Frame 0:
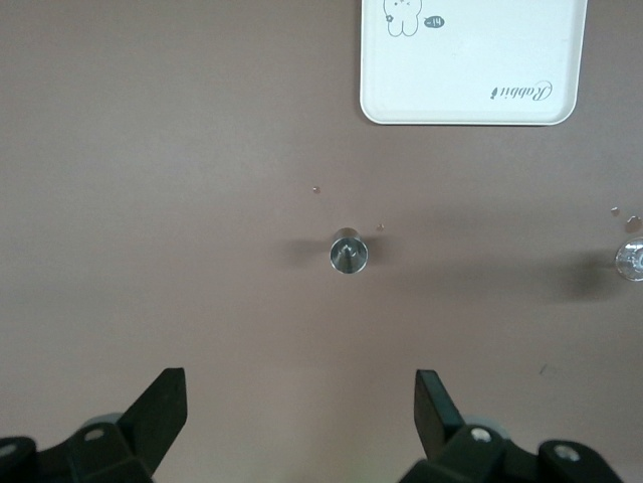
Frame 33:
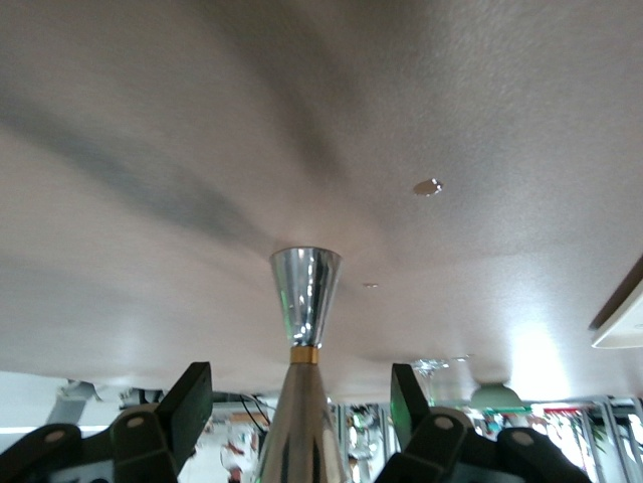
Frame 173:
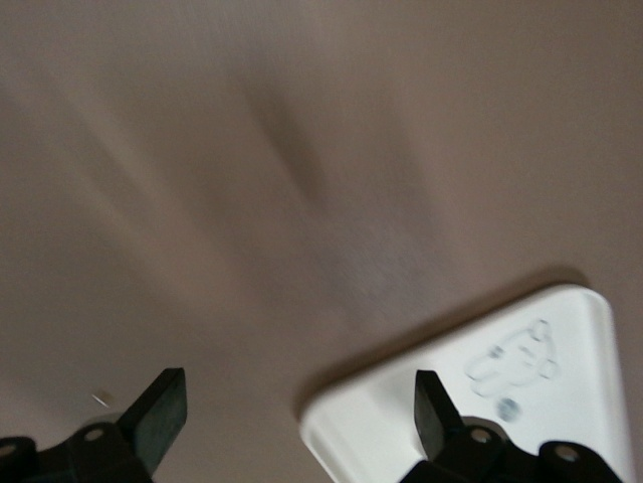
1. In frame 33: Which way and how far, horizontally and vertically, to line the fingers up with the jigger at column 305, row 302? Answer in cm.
Right 0.0 cm / up 2.9 cm
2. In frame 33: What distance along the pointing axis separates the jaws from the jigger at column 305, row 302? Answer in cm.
4.4 cm
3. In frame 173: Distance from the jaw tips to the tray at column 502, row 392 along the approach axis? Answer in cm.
12.4 cm
